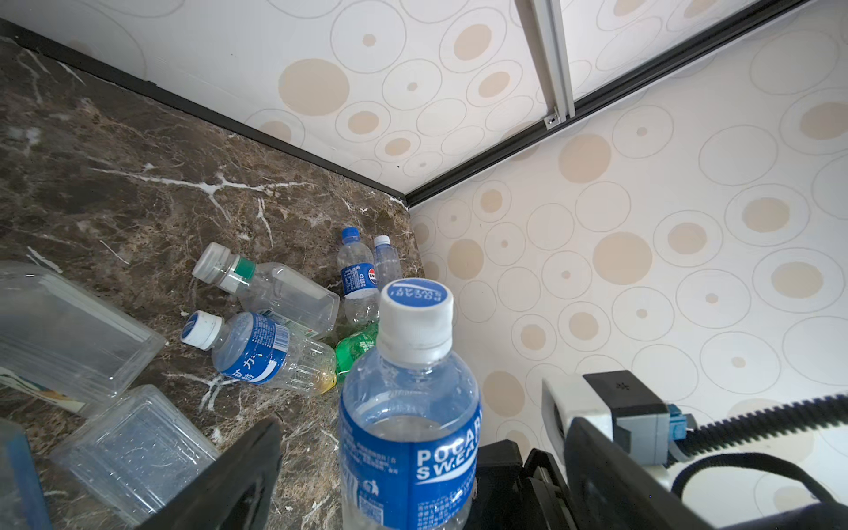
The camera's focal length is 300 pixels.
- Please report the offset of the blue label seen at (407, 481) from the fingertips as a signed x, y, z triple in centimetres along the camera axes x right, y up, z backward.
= -0.4, -2.4, -1.6
